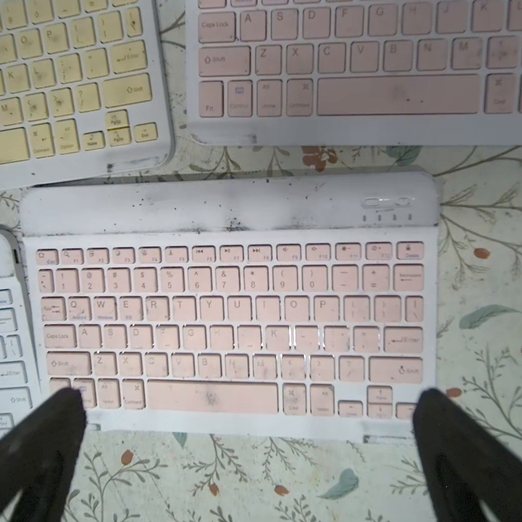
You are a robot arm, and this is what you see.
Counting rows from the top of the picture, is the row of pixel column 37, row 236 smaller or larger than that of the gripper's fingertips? smaller
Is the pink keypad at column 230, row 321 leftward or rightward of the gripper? left
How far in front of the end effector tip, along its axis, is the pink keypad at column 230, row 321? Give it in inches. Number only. 3.9
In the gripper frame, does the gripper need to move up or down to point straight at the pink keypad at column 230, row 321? down
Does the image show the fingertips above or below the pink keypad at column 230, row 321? below
